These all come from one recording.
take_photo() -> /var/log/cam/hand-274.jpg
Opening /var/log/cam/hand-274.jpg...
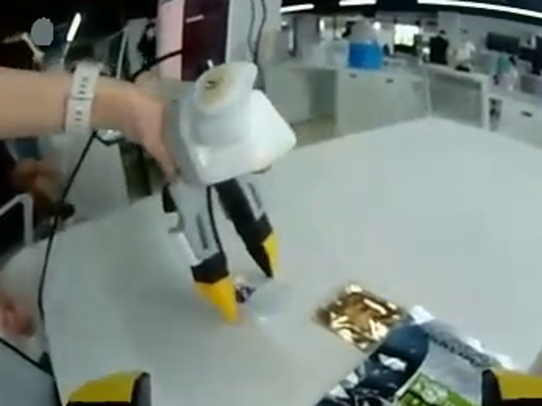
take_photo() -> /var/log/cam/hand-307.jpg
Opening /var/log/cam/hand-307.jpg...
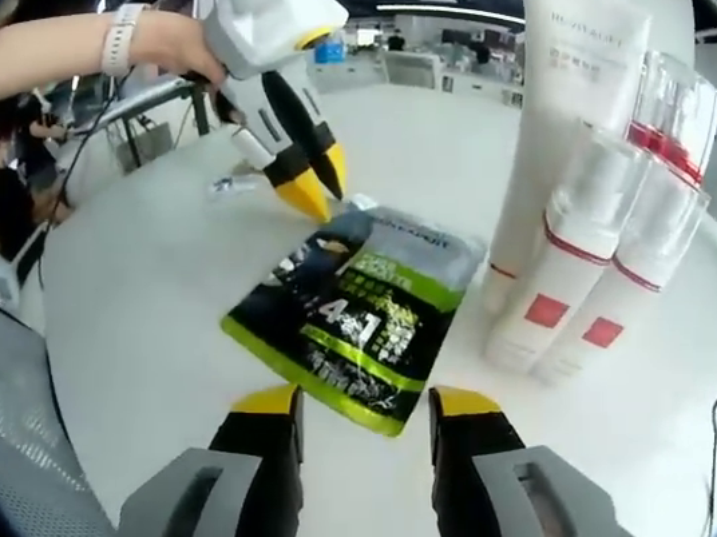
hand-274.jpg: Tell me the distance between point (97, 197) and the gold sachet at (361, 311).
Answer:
1.644m
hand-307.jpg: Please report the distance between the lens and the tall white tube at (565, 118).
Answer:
0.077m
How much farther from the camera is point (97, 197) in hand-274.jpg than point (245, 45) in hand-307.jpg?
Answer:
1.463m
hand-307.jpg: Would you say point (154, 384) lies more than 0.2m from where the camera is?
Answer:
no
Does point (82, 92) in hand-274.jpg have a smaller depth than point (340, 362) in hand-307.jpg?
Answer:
no
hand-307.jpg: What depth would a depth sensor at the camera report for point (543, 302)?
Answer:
0.091m
